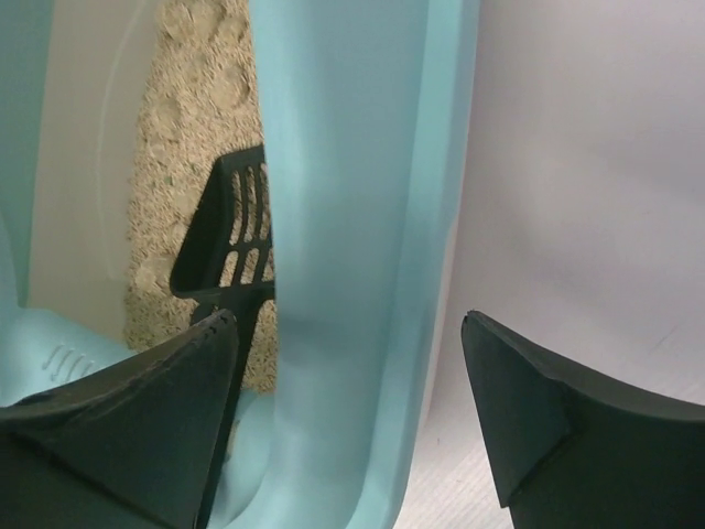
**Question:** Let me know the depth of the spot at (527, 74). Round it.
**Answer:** 22 cm

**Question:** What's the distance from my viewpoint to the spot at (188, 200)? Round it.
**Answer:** 32 cm

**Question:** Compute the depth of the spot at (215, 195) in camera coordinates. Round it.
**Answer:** 29 cm

